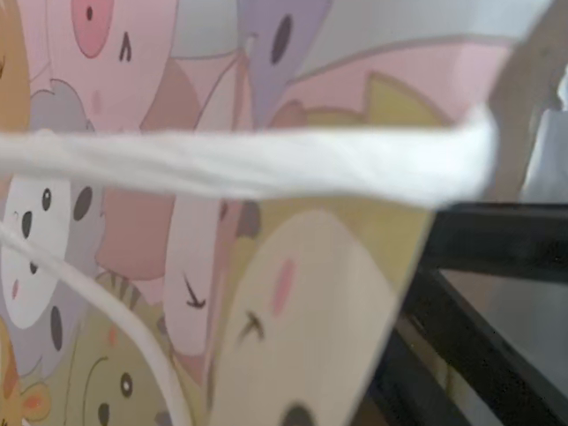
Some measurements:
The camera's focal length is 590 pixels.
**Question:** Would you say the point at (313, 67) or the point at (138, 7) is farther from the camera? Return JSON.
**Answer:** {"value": "point at (138, 7)"}

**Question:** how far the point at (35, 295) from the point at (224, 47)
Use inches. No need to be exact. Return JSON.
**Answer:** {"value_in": 3}

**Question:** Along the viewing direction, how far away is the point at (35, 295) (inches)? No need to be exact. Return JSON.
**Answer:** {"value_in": 6}

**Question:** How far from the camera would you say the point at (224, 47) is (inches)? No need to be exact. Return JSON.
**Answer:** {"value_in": 4}

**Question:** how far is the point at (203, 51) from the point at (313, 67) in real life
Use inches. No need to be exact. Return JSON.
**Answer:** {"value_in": 2}

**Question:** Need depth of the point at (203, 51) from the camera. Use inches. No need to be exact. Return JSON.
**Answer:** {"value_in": 4}

